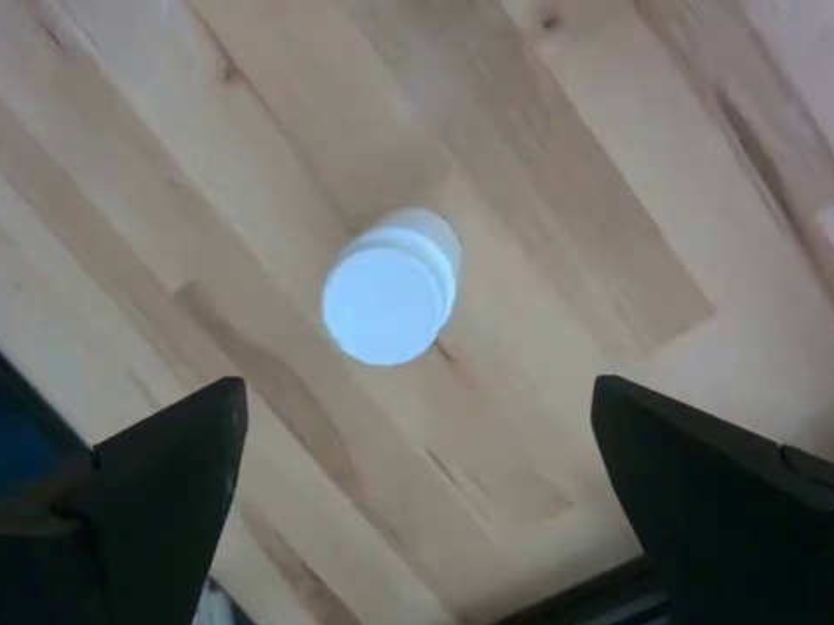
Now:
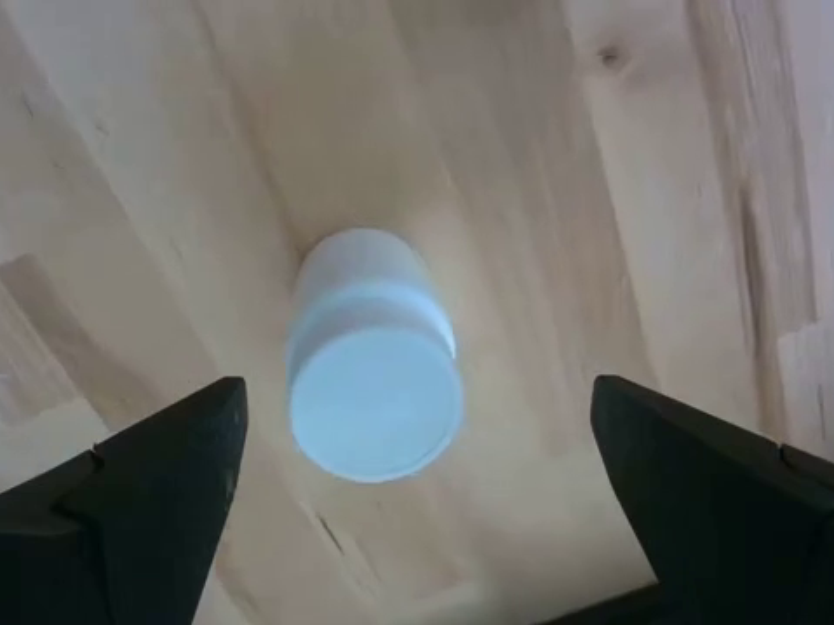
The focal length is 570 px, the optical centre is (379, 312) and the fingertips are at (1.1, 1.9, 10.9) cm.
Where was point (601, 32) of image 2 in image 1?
[537, 7]
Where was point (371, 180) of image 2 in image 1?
[394, 171]
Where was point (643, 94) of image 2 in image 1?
[590, 42]
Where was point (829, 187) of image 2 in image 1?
[809, 61]
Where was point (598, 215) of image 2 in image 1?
[584, 149]
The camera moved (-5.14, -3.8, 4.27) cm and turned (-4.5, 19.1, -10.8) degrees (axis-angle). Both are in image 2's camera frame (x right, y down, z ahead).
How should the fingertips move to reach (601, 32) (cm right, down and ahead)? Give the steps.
Match in image 1: (537, 7)
Lens distortion: small
With the camera's turn undone = (537, 7) rotated by (4.5, -19.1, 10.8) degrees = (404, -18)
Shift in x = 404 - 601 = -197 px
Pixels from centre = 404 - 379 = 25 px
Depth = (focal length × move right - pixels from centre × move ahead) / shift = (570 × (-5.14) - 25 × 4.27) / (-197) = (-2929.8 - 106.75) / (-197) = -3036.55 / (-197) = 15.4 cm
Right of the camera ≈ 6.1 cm
Down from the camera ≈ -7.7 cm
From the fingertips = (right, down, depth) - fingertips = (6.1, -7.7, 15.4) - (1.1, 1.9, 10.9) = (5.0, -9.6, 4.5) cm
Between the fingers? no
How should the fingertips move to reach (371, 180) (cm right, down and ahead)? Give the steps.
Match in image 1: (394, 171)
Lens distortion: small
With the camera's turn undone = (394, 171) rotated by (4.5, -19.1, 10.8) degrees = (231, 102)
Shift in x = 231 - 371 = -140 px
Pixels from centre = 231 - 379 = -148 px
Depth = (focal length × move right - pixels from centre × move ahead) / shift = (570 × (-5.14) - (-148) × 4.27) / (-140) = (-2929.8 - (-631.96)) / (-140) = -2297.84 / (-140) = 16.4 cm
Right of the camera = (x - centre x) × depth / focal length = (371 - 379) × 16.4 / 570 = -0.2 cm
Down from the camera = (y - centre y) × depth / focal length = (180 - 312) × 16.4 / 570 = -3.8 cm
From the fingertips = (right, down, depth) - fingertips = (-0.2, -3.8, 16.4) - (1.1, 1.9, 10.9) = (-1.3, -5.7, 5.5) cm
Between the fingers? no
